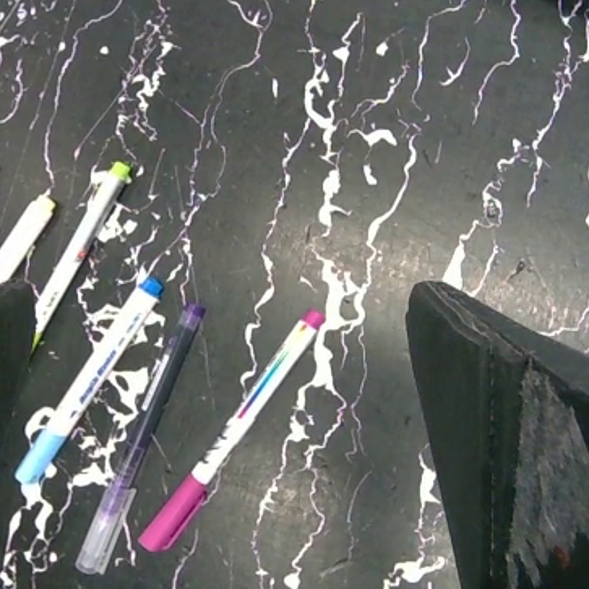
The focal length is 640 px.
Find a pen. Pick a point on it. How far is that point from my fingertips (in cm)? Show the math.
Where the fingertips would meet: pixel (219, 292), depth ≈ 14.9 cm
Pen: pixel (117, 497), depth ≈ 31.5 cm
Ahead = object depth − fingertip depth = 31.5 − 14.9 = 16.6 cm
Right of the fingertips ≈ -6.0 cm
Down from the fingertips ≈ 12.1 cm
Distance = √(ahead² + right² + down²) = √(16.6² + (-6.0)² + 12.1²) = 21.4 cm
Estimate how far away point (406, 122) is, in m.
0.325
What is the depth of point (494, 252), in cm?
30.8
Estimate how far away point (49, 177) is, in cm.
35.6
